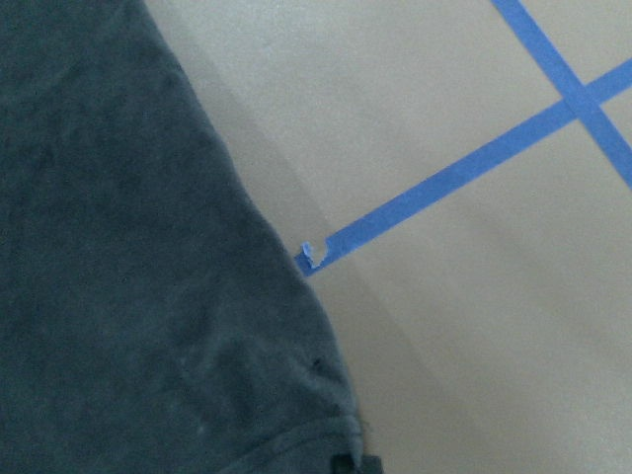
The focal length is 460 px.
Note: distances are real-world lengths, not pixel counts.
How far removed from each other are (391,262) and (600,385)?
0.294ft

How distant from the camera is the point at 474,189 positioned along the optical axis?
18.6cm

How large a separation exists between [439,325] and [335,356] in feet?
0.141

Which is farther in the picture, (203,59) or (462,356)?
(203,59)

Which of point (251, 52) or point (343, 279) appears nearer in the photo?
point (343, 279)

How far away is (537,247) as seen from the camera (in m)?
0.180

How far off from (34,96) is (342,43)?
5.53 inches

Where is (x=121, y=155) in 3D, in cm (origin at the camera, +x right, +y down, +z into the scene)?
(-8.3, -3.4, 19.5)

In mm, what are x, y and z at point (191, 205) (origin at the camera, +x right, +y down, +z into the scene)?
(-52, -12, 187)

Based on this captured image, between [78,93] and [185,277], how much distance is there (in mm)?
98

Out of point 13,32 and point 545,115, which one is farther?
point 13,32

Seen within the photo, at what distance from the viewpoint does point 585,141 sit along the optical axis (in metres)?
0.185

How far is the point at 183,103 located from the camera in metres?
0.192

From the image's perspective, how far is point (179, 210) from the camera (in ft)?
0.616

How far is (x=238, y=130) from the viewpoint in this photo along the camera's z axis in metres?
0.199

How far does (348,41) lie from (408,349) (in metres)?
0.134

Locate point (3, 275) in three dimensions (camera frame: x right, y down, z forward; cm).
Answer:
(-13.2, 1.7, 19.2)

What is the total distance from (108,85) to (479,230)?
17.1 centimetres

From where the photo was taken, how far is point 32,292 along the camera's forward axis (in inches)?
7.48

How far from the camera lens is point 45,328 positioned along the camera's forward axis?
0.613 feet

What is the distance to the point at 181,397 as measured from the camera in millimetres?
173
